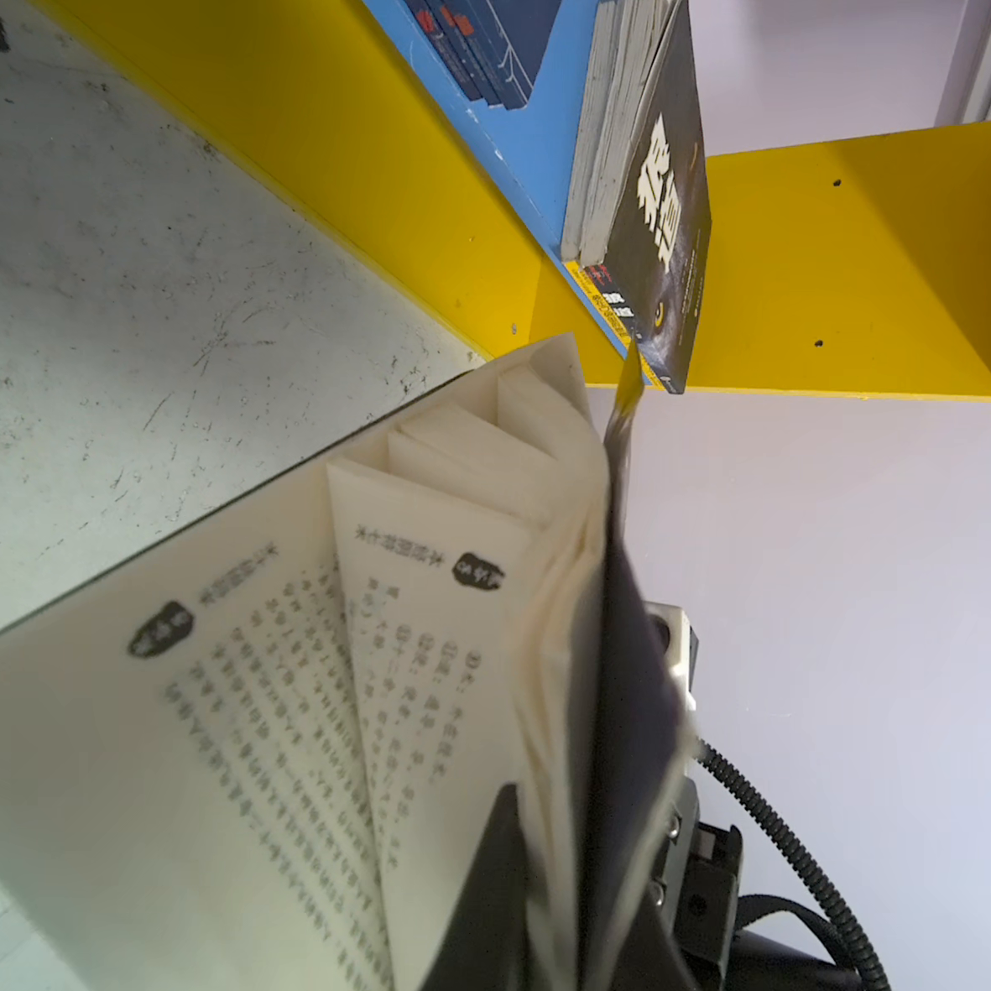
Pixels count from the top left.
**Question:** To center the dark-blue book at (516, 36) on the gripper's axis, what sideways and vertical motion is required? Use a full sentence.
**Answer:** The sideways and vertical offset from the gripper's axis to the dark-blue book at (516, 36) is 0.012 metres to the left and 0.132 metres up.

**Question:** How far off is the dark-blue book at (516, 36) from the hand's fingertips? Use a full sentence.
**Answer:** Distance from the claw tips to the dark-blue book at (516, 36) is estimated at 0.220 metres.

